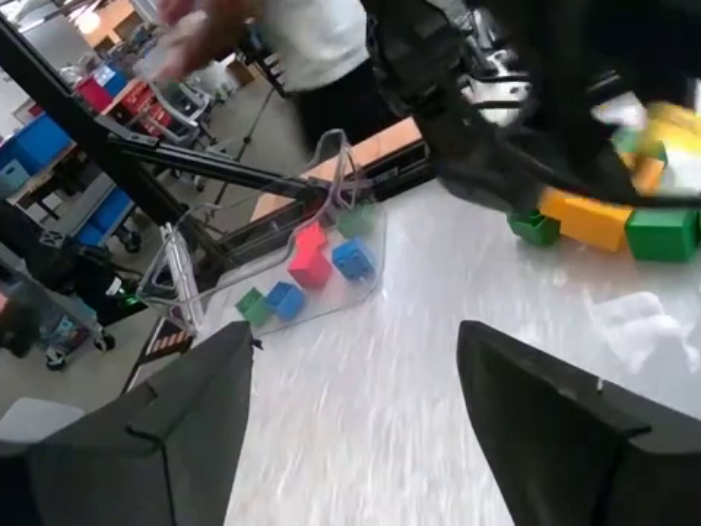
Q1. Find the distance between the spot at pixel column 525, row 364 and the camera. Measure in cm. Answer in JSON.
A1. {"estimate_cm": 8.3}

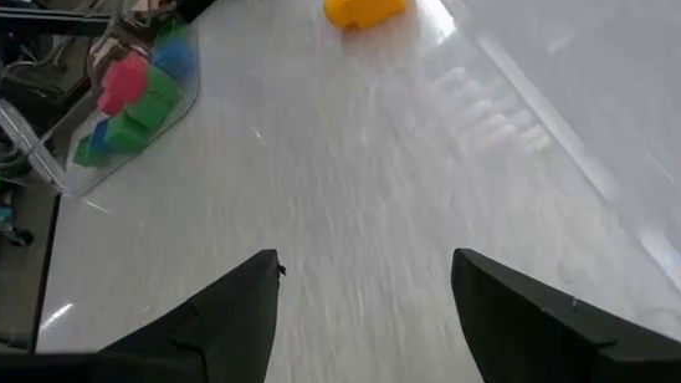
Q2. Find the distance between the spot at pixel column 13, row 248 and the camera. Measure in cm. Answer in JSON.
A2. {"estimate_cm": 273.3}

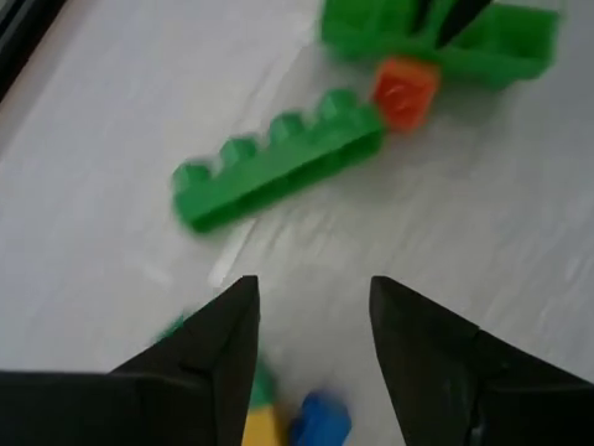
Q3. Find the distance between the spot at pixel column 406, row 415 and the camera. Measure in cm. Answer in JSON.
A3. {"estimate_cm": 8.4}

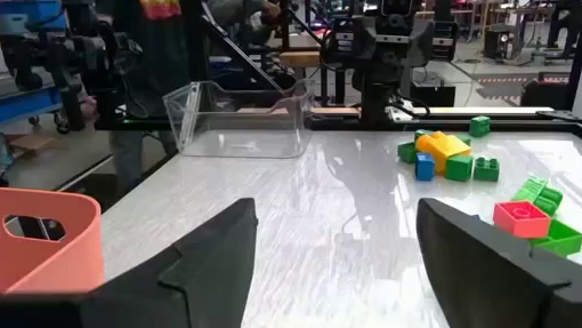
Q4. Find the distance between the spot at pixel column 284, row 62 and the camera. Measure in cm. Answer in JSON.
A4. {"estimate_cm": 213.3}

